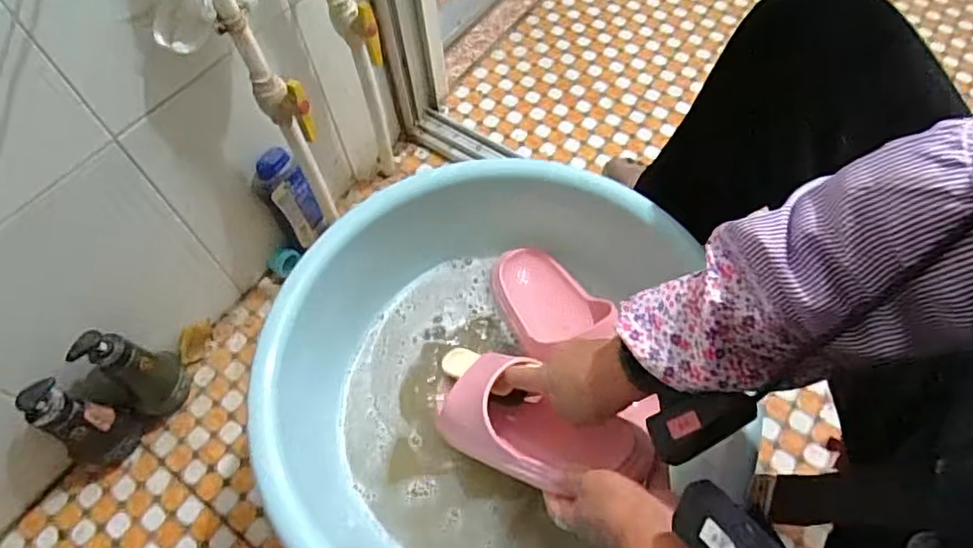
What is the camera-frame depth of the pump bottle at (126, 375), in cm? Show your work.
Edges: (77, 339), (185, 401)
Actual span parallel to the image plane ≈ 15.7 cm
Span in pixels = √((185 − 77)² + (401 − 339)²) = 125 px
Focal length ≈ 610 px
Depth = focal length × actual span / span in pixels = 610 × 15.7 / 125 = 76.6 cm
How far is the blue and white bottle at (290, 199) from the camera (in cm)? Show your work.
Edges: (262, 154), (315, 240)
Actual span parallel to the image plane ≈ 14.3 cm
Span in pixels = √((315 − 262)² + (240 − 154)²) = 101 px
Depth = focal length × actual span / span in pixels = 610 × 14.3 / 101 = 86.4 cm
